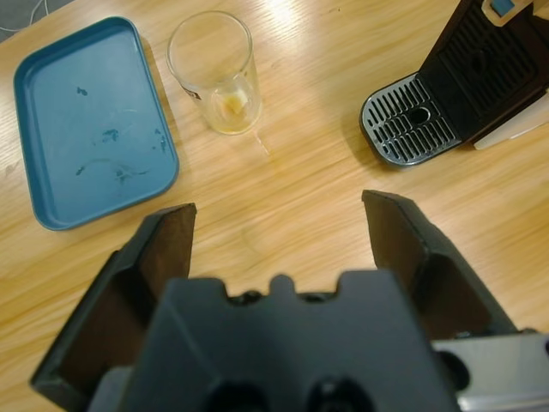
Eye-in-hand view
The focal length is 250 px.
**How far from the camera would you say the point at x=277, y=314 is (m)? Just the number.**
0.050

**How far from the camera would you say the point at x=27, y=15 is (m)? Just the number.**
1.264

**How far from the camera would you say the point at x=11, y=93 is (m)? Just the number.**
0.309

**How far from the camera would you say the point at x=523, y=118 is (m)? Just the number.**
0.196

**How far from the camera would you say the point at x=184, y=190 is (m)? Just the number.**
0.275

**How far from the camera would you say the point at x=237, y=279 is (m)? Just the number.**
0.259

